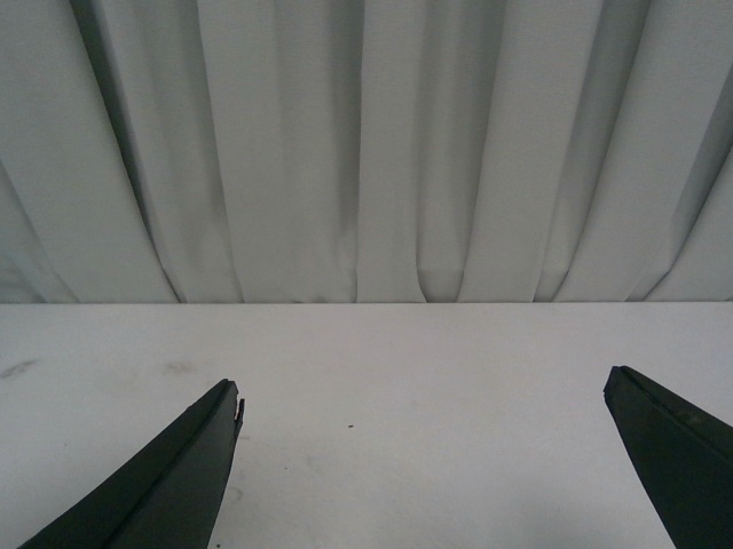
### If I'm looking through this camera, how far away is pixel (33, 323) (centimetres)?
about 56.3 centimetres

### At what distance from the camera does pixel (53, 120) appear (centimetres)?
about 43.1 centimetres

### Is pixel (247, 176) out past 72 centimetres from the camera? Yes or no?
no

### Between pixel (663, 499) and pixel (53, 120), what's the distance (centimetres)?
about 53.2 centimetres

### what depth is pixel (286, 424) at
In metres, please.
about 0.423 metres

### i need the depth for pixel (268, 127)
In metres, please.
about 0.428 metres

